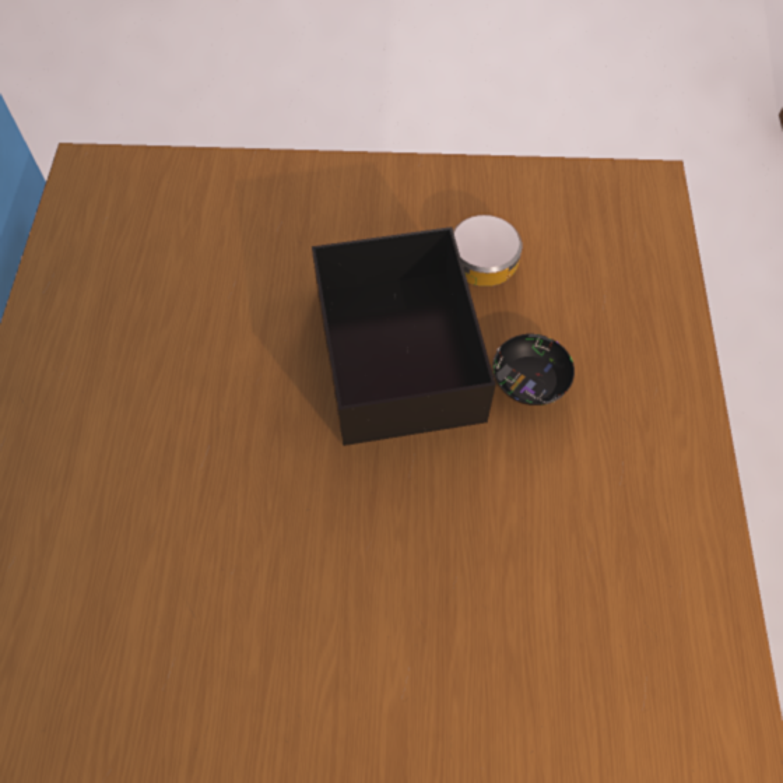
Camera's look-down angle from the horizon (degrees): 61
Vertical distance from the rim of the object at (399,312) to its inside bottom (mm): 78
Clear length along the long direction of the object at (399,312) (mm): 197
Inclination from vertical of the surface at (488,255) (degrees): 90
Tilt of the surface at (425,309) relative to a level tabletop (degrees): 0
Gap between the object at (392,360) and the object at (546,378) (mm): 15
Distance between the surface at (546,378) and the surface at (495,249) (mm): 164
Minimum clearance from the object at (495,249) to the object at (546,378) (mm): 86
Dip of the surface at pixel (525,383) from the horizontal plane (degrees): 0
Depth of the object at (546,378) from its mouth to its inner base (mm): 22
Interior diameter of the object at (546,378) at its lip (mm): 86
